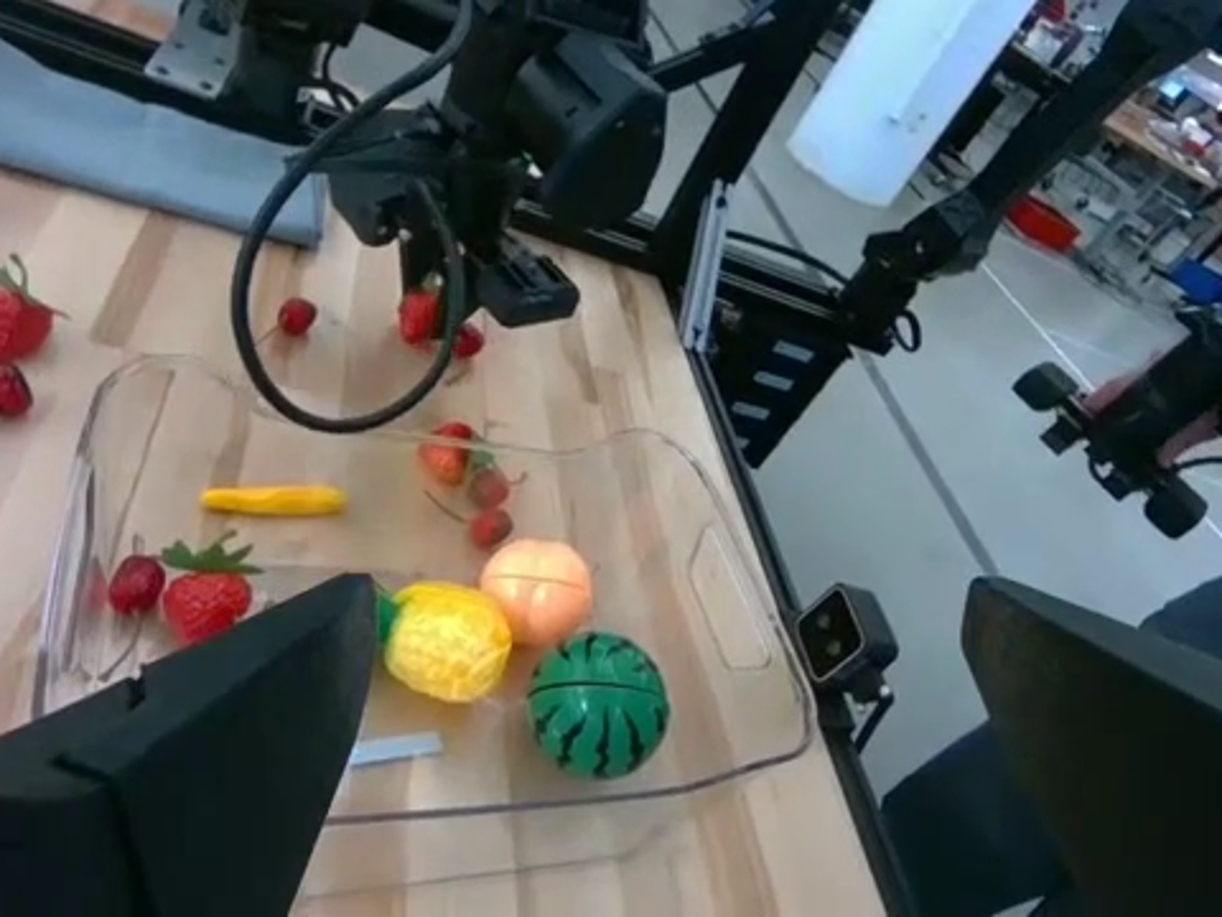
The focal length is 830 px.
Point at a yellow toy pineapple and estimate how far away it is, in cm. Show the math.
Location: (449, 640)
Endpoints: (438, 700), (458, 587)
Span in the image = sqrt((458 - 438)**2 + (700 - 587)**2) = 115 px
Physical span ~ 4.8 cm
Depth = focal length * physical span / span in the image = 830 * 4.8 / 115 = 34.6 cm
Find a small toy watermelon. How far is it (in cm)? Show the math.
Location: (596, 701)
Endpoints: (598, 632), (598, 778)
Span in the image = 778 - 632 = 146 px
Physical span ~ 6.0 cm
Depth = focal length * physical span / span in the image = 830 * 6.0 / 146 = 34.1 cm
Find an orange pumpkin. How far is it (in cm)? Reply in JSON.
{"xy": [533, 576], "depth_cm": 38.4}
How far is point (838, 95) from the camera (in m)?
3.56
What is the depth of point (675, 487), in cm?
56.1
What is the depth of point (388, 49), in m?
0.85
